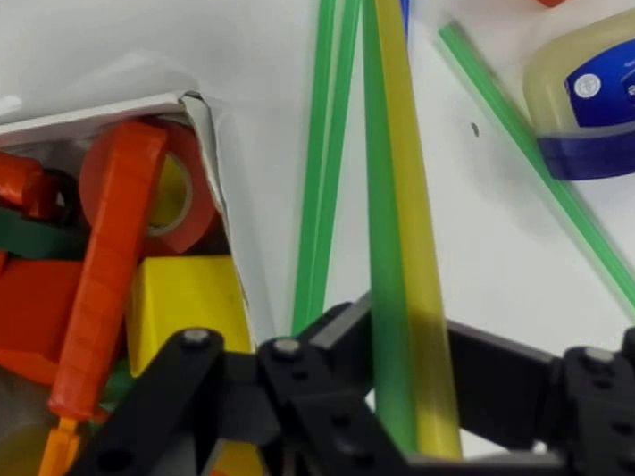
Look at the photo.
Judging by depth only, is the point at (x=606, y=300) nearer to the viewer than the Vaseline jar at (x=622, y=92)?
nope

